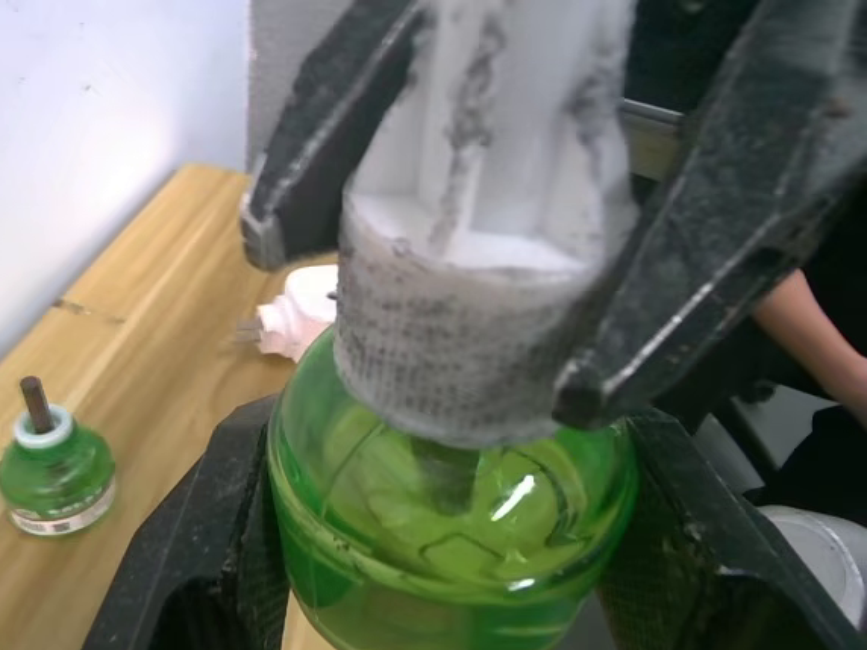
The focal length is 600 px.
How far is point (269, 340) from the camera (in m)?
0.342
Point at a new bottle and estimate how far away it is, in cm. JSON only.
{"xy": [450, 531], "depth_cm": 6.0}
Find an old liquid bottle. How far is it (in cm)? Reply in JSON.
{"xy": [56, 478], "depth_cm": 24.2}
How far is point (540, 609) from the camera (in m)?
0.064
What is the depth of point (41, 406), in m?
0.230
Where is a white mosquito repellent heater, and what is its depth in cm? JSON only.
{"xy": [299, 311], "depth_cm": 33.5}
